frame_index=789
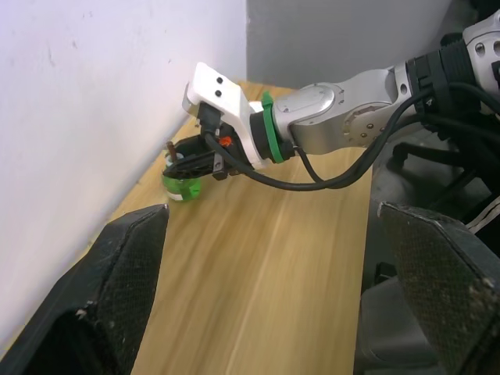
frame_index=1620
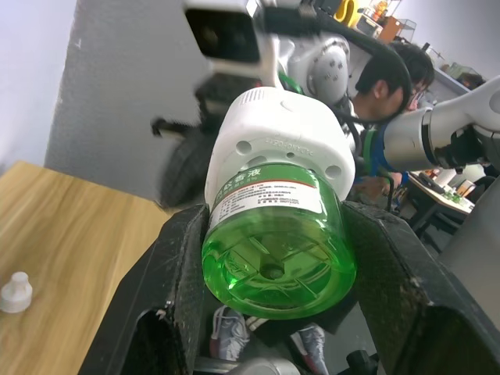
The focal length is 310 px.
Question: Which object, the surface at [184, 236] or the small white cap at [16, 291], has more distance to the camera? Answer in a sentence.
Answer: For the surface at [184, 236] versus the small white cap at [16, 291], the deeper object is the small white cap at [16, 291].

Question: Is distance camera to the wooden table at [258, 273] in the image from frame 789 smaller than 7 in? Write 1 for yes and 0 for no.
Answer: 0

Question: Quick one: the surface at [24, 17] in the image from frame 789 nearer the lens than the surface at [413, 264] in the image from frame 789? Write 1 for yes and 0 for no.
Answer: 0

